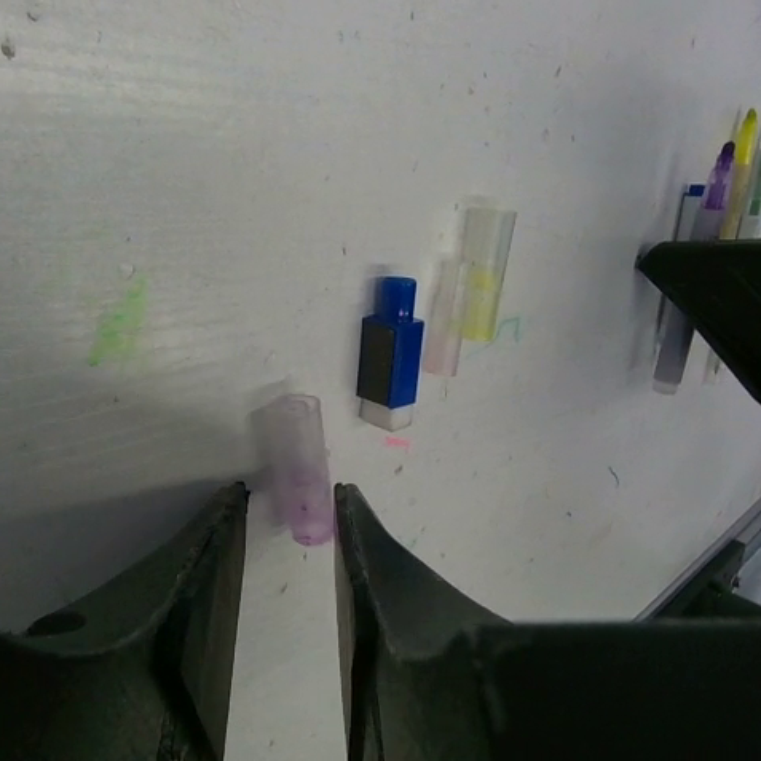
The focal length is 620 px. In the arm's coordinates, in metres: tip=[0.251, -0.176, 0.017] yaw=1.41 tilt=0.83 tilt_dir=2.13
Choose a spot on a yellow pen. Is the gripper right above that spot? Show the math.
Yellow pen: pixel (749, 131)
Where the gripper would land: (265, 473)
Error right in the image ≈ 0.284 m
Error up in the image ≈ 0.095 m
Image right, in the arm's axes = (cos(yaw), sin(yaw)) = (cos(1.41), sin(1.41)) = (0.160, 0.987)
Image up, in the arm's axes = (-sin(yaw), cos(yaw)) = (-0.987, 0.160)
Move = error right × image right + error up × image up = 0.284 × (0.160, 0.987) + 0.095 × (-0.987, 0.160) = (-0.048, 0.296) m
New position = tip + move = (0.251, -0.176) + (-0.048, 0.296) = (0.203, 0.120) m
Length of the move = √((-0.048)² + 0.296²) = 0.300 m
Lined up (within 0.02 m)? 0.300 ≥ 0.02, so no
